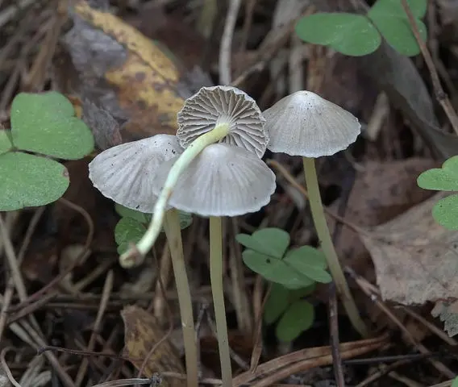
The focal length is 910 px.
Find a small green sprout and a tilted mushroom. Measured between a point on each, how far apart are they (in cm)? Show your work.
Small green sprout: at (283, 259), depth ≈ 21.6 cm
Tilted mushroom: at (314, 141), depth ≈ 18.7 cm
Difference across the image ≈ 2.7 cm
Depth difference = 21.6 − 18.7 = 2.9 cm
Straight-line distance = √(difference across the image² + depth difference²) = √(2.7² + 2.9²) = 4.0 cm
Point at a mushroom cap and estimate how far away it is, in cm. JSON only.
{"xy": [220, 182], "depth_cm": 17.3}
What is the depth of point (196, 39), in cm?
31.0
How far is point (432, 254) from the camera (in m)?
0.22
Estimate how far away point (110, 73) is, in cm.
25.6
